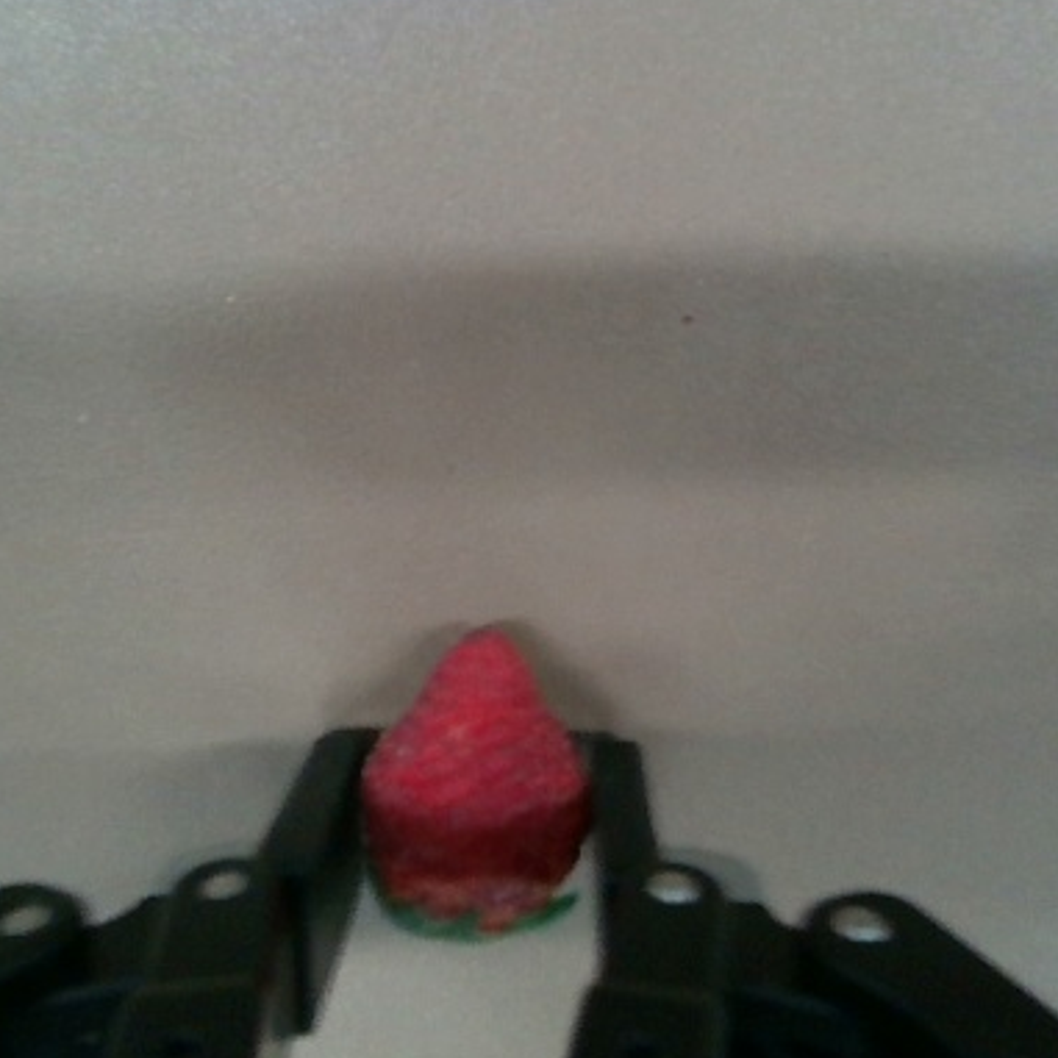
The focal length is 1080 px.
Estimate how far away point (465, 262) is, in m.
0.139
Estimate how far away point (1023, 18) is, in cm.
13.4
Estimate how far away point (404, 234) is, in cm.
13.8
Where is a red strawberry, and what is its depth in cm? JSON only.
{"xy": [476, 790], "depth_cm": 13.6}
